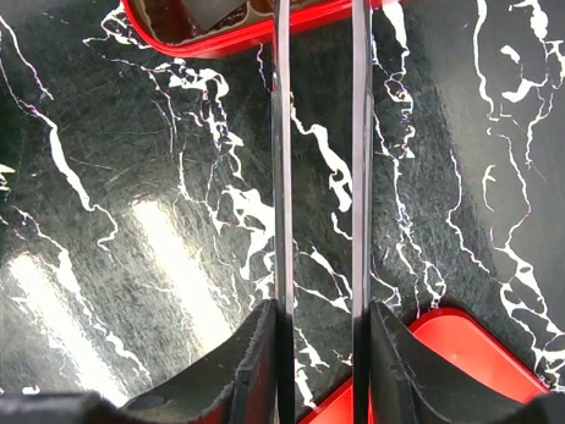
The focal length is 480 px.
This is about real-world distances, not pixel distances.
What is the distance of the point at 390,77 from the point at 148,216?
0.160 meters

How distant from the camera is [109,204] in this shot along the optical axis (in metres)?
0.292

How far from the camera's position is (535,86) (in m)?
0.253

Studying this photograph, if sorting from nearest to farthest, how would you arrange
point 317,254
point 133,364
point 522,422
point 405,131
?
point 522,422 → point 405,131 → point 317,254 → point 133,364

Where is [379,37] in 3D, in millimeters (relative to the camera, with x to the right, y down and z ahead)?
(51, -91, 254)

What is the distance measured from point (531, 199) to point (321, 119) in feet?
0.433

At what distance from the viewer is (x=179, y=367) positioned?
0.321 meters

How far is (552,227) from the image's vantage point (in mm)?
273

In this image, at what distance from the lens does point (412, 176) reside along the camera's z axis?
27.2 cm

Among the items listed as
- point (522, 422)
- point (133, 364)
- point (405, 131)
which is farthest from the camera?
point (133, 364)

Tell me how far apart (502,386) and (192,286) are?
0.217m

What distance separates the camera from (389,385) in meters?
0.084

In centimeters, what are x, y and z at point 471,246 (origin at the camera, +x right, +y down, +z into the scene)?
(11.5, 2.1, 28.1)

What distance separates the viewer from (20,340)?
32.3cm

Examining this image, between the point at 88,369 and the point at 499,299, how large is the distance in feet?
0.902

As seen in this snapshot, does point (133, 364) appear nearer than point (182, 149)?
No

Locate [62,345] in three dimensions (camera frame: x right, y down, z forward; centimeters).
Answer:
(-14.4, 8.8, 32.2)

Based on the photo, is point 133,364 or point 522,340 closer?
point 522,340

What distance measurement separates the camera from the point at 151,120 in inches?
10.86

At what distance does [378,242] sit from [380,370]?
192 millimetres

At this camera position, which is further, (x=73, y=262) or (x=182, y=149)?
(x=73, y=262)

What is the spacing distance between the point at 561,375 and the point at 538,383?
18mm

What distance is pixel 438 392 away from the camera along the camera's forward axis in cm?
7.4
